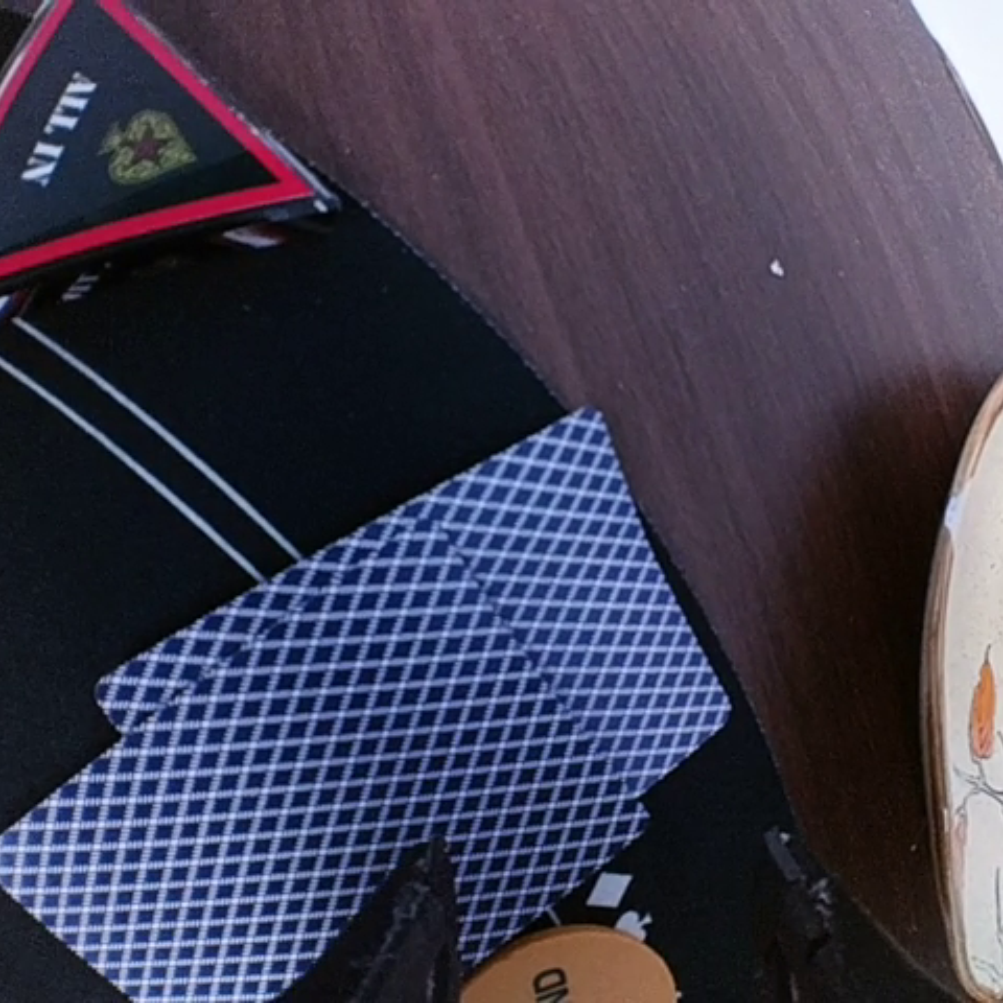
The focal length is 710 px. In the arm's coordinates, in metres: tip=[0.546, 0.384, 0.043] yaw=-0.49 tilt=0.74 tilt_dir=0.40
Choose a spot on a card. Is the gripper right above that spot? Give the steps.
Card: pixel (387, 721)
Going straight down, the gripper lands at: (569, 848)
Offset right in the image ≈ -0.028 m
Offset up in the image ≈ 0.023 m
Image right, in the arm's axes = (cos(yaw), sin(yaw)) = (cos(-0.49), sin(-0.49)) = (0.882, -0.471)
Image up, in the arm's axes = (-sin(yaw), cos(yaw)) = (0.471, 0.882)
Move = offset right × image right + offset up × image up = -0.028 × (0.882, -0.471) + 0.023 × (0.471, 0.882) = (-0.014, 0.033) m
Target = tip + move = (0.546, 0.384) + (-0.014, 0.033) = (0.532, 0.417) m
Length of the move = √((-0.014)² + 0.033²) = 0.036 m
Lined up (within 0.02 m)? 0.036 ≥ 0.02, so no
